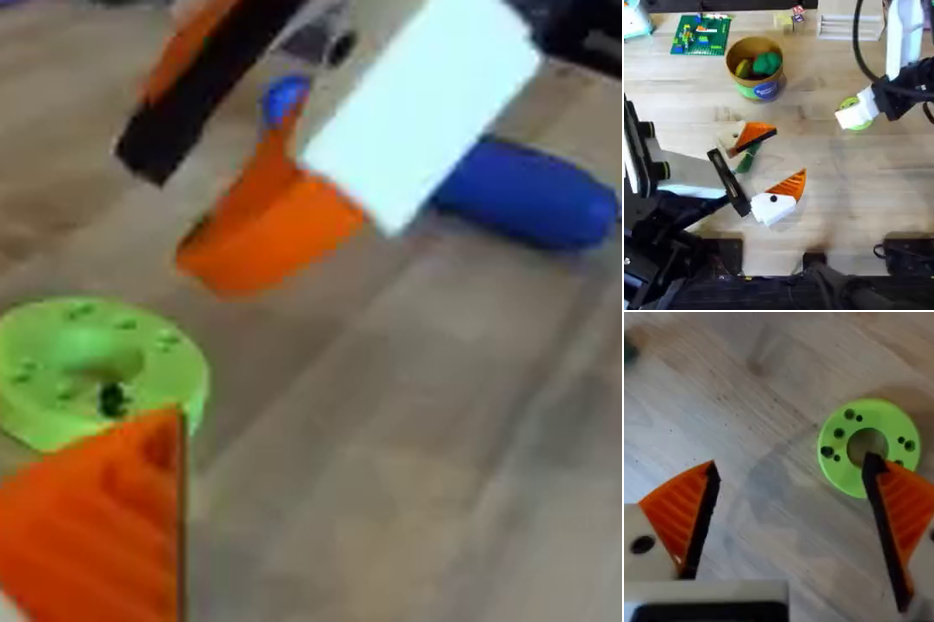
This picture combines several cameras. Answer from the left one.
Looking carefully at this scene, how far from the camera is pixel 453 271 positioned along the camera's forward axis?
0.632m

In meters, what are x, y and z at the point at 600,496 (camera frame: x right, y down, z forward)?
(0.114, 0.075, 0.495)

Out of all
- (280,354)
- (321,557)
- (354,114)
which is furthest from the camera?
(280,354)

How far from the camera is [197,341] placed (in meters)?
0.522

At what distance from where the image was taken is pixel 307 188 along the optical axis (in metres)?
0.317

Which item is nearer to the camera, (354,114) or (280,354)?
(354,114)

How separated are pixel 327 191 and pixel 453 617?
172 millimetres

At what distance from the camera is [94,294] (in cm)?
53.4

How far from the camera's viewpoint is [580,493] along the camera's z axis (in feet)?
1.618

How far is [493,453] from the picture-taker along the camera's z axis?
50.4 centimetres

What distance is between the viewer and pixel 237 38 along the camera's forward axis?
14.85 inches

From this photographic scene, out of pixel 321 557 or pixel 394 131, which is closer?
pixel 394 131

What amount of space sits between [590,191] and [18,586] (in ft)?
1.883

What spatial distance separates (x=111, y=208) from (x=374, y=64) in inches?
12.79

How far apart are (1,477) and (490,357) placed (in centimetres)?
24.6

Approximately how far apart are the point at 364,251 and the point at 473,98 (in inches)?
12.50

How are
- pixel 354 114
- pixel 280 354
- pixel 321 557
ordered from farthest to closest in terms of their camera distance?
pixel 280 354, pixel 321 557, pixel 354 114

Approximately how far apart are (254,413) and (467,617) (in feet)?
0.398

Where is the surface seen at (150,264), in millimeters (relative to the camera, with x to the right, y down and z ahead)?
(-75, -22, 568)

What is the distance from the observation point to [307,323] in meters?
0.554

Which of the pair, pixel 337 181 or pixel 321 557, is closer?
pixel 337 181

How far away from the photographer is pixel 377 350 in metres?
0.551

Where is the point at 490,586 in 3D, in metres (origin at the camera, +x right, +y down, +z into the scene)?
(0.063, 0.098, 0.432)
